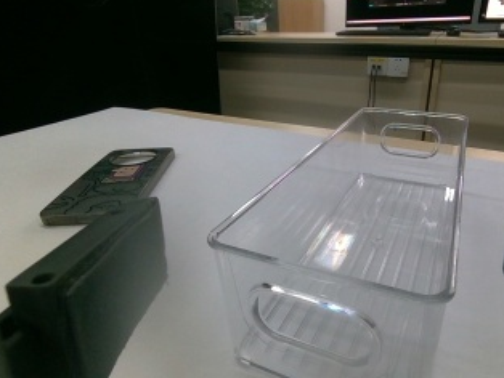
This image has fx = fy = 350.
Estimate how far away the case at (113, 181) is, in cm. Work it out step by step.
True span ~ 15.5 cm
Opposite edges: (40, 218), (173, 152)
Apparent span = sqrt((173 - 40)**2 + (218 - 152)**2) = 148 px
Distance from the camera = focal length * true span / apparent span = 350 * 15.5 / 148 = 36.7 cm
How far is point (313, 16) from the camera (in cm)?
318.9
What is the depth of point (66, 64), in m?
1.231
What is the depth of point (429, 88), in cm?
143.0
